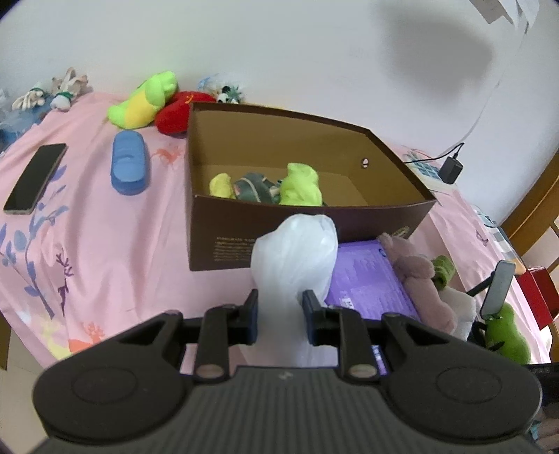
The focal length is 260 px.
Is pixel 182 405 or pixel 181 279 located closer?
pixel 182 405

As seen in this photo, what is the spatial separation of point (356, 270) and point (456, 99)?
2.510ft

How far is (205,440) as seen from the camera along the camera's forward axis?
36 millimetres

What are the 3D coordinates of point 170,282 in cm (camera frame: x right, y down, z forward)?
(-12.3, 5.3, 24.8)

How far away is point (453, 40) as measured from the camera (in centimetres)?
47.2

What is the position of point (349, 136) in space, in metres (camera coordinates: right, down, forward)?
(0.110, -0.172, 0.434)

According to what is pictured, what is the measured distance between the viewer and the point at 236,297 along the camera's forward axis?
26.0 centimetres

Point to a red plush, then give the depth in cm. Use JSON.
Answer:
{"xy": [175, 112], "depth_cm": 41.9}

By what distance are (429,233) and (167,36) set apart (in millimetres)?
713

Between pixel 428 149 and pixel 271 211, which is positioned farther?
pixel 428 149

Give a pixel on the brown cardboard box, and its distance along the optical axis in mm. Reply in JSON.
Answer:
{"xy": [245, 227], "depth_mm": 223}

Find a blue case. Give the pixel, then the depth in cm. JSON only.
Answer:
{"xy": [129, 162], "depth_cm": 31.6}

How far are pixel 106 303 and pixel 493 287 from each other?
48.4cm

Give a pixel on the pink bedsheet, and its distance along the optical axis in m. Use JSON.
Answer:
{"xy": [87, 227], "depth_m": 0.259}

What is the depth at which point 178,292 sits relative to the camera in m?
0.24

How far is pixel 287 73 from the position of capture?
549 mm

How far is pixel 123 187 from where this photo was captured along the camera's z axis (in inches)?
11.90

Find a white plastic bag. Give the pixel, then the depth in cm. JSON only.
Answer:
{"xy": [297, 251], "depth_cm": 13.7}

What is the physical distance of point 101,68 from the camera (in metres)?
0.42

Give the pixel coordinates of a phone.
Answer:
[35,178]

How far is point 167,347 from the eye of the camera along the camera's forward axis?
0.07 m

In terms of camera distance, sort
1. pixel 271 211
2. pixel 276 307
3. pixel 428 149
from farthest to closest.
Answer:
pixel 428 149 → pixel 271 211 → pixel 276 307

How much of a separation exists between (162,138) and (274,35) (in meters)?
0.34
